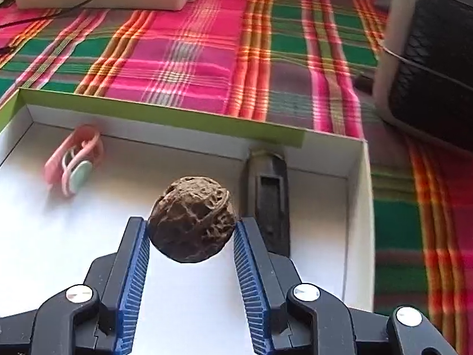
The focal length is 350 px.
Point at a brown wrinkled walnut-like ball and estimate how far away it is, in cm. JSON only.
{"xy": [191, 221], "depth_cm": 10.9}
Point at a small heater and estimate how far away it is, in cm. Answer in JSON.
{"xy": [463, 41], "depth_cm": 15.8}
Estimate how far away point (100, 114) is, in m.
0.23
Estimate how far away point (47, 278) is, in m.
0.17
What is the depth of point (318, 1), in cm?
39.9
